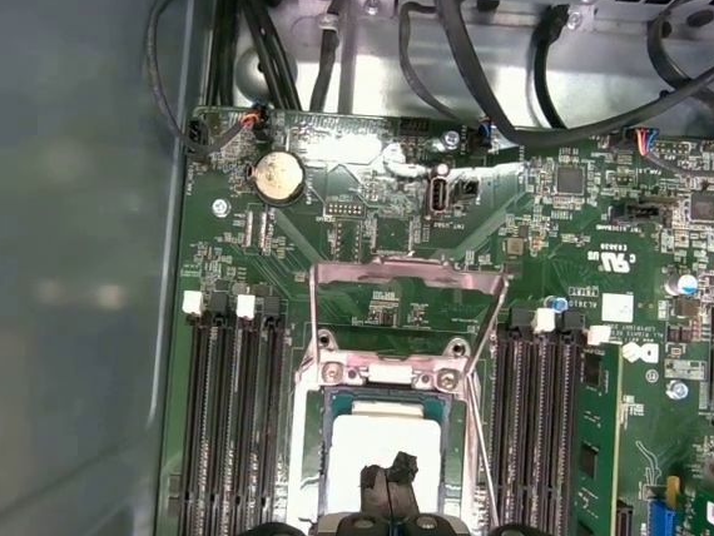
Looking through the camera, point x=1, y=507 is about 4.4 in away.
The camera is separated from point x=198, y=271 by 8.2 in.
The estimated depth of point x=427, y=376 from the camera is 7.9 in.
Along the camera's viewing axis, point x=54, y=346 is 5.1 in out.
